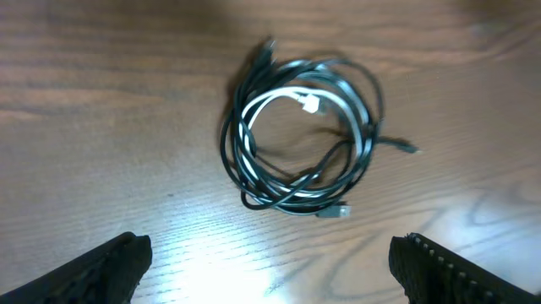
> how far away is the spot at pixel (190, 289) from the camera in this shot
24.9 centimeters.
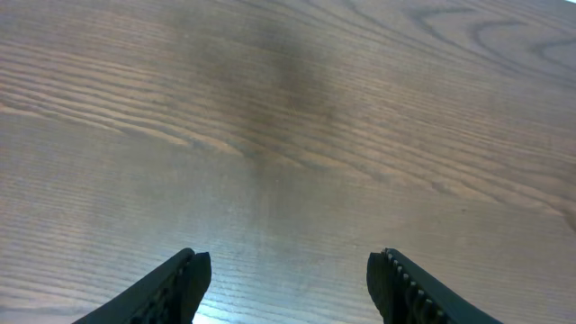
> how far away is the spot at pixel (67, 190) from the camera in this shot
30.8 centimeters.
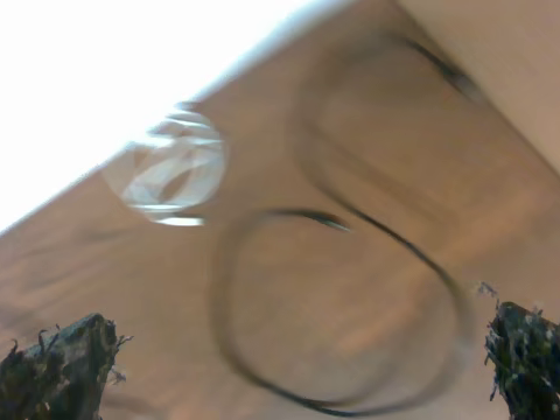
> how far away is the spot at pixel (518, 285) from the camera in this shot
32.6 centimeters.
